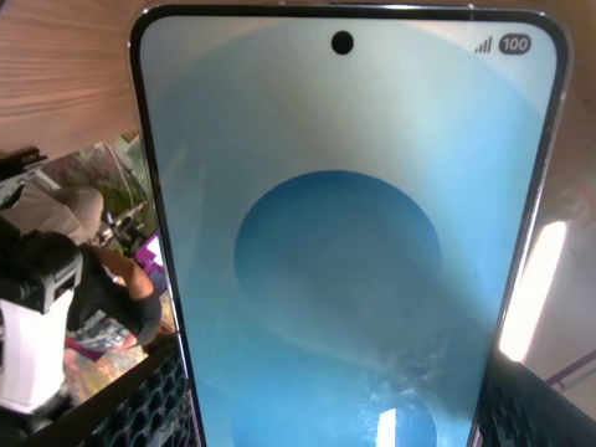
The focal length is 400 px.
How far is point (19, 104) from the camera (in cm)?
43.0
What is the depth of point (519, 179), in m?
0.074
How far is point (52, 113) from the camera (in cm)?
50.6
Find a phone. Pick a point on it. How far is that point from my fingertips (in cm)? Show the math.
Where the fingertips would meet: at (334, 367), depth ≈ 9.5 cm
Phone: at (350, 122), depth ≈ 7.0 cm
Forward = object depth - fingertip depth = 7.0 - 9.5 = -2.5 cm
Right of the fingertips ≈ 0.3 cm
Down from the fingertips ≈ -5.2 cm
Straight-line distance = √(forward² + right² + down²) = √((-2.5)² + 0.3² + (-5.2)²) = 5.8 cm
